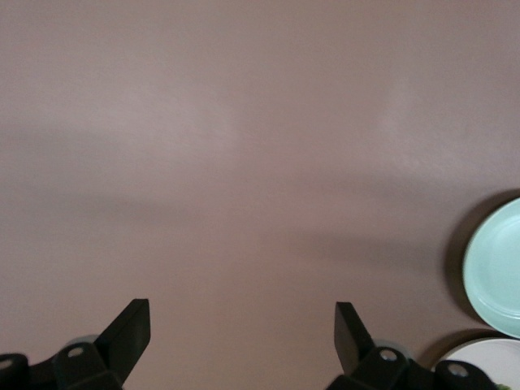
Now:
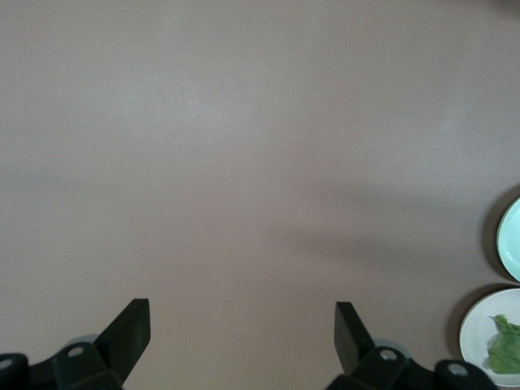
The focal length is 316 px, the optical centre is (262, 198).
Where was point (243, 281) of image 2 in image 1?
hidden
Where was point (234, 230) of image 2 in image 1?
[115, 275]
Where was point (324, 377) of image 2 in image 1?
out of view
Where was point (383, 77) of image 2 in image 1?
[292, 60]
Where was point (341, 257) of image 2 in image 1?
[258, 304]
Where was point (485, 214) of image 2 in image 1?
[446, 238]
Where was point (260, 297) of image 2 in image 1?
[158, 360]
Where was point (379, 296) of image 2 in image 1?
[313, 353]
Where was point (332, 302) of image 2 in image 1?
[252, 364]
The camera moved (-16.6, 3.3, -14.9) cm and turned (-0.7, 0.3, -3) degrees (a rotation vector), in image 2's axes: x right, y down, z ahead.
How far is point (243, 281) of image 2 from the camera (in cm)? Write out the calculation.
Match in image 1: hidden, so can't triangulate
Estimated depth ≈ 61.3 cm
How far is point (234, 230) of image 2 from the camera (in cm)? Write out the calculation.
Match in image 1: (115, 275)
Lens distortion: small
With the camera's turn undone = (115, 275) rotated by (0.7, -0.3, 3) degrees = (110, 263)
Parallax in x = 110 - 234 = -124 px
Pixels from centre = 110 - 262 = -152 px
Depth = (focal length × move right - pixels from centre × move ahead) / parallax = (316 × (-16.6) - (-152) × (-14.9)) / (-124) = (-5245.6 - 2264.8) / (-124) = -7510.4 / (-124) = 60.6 cm
